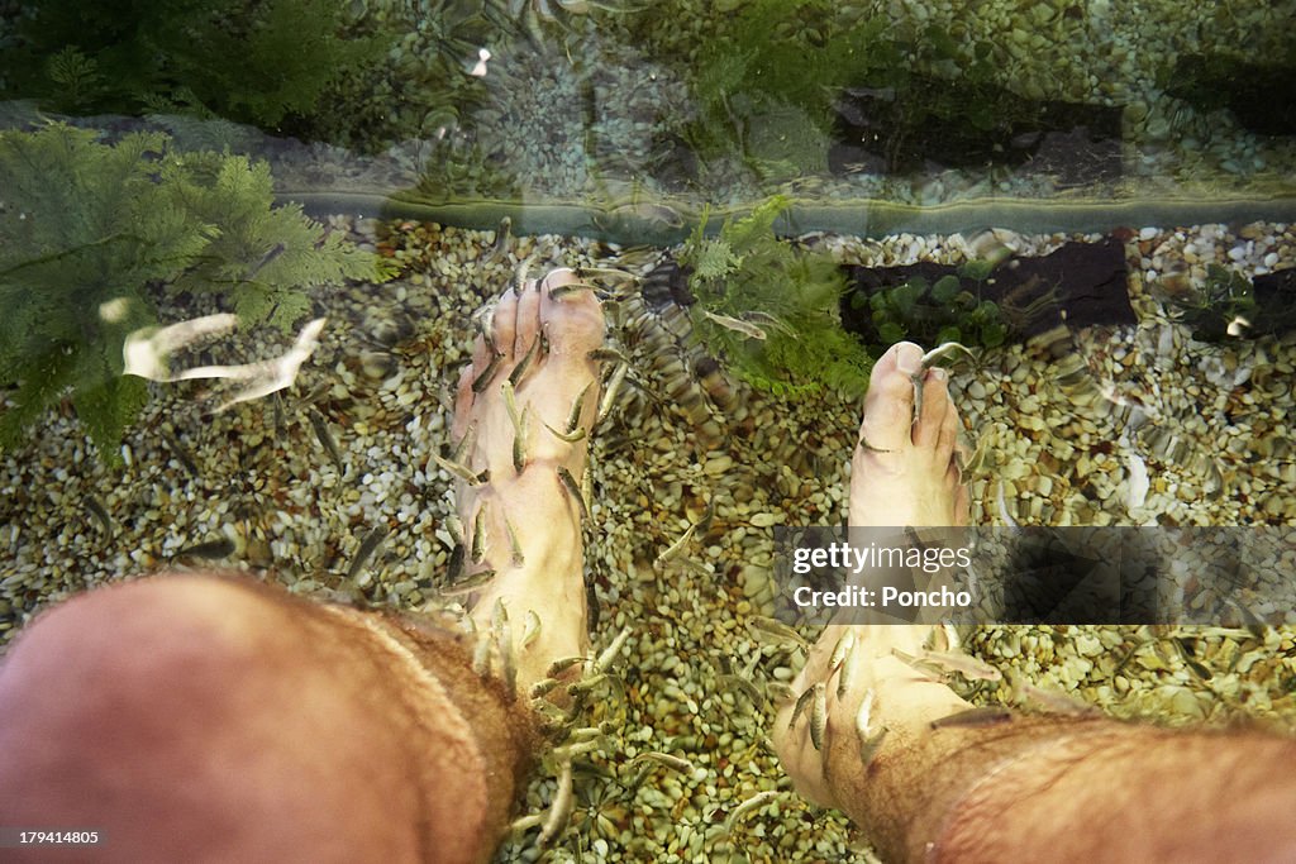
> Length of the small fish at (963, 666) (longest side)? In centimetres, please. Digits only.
4.3
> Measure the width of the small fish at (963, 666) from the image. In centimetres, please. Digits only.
1.1
